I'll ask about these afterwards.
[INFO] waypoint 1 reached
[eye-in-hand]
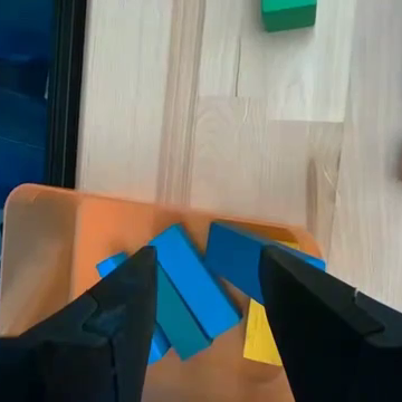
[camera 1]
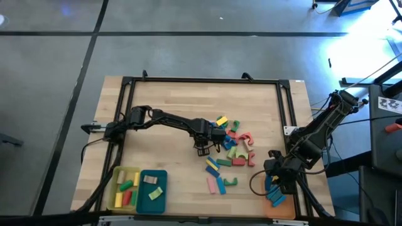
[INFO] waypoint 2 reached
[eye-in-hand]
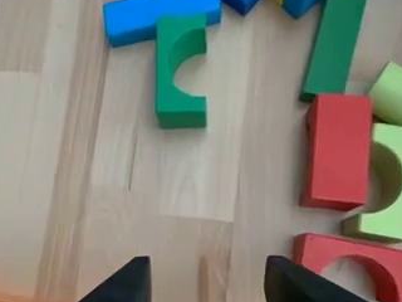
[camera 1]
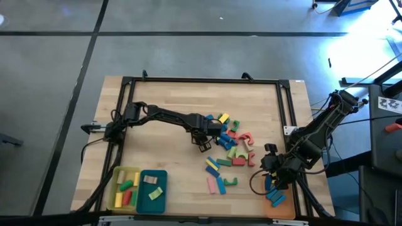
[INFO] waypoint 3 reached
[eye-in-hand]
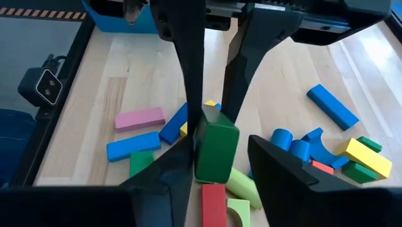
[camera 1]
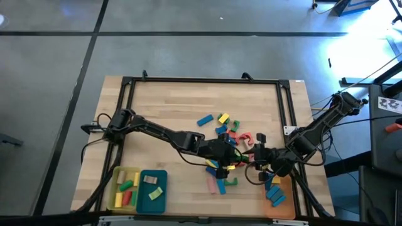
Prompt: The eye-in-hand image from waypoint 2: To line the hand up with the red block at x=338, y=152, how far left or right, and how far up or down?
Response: The end effector points straight at the red block at x=338, y=152 after shifting 78 mm right and 7 mm up.

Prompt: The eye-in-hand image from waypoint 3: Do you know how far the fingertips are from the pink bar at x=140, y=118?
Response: From the fingertips, the distance to the pink bar at x=140, y=118 comes to 239 mm.

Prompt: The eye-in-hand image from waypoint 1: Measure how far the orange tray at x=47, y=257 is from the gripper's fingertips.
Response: The gap from the gripper tips to the orange tray at x=47, y=257 is around 191 mm.

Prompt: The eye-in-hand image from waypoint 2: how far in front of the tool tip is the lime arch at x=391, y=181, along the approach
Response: Along where the gripper points, the separation between its tips and the lime arch at x=391, y=181 is 121 mm.

